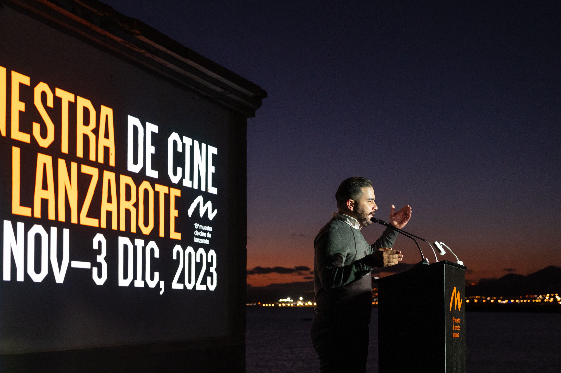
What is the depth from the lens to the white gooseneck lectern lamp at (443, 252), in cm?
269.9
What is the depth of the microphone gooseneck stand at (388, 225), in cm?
291.4
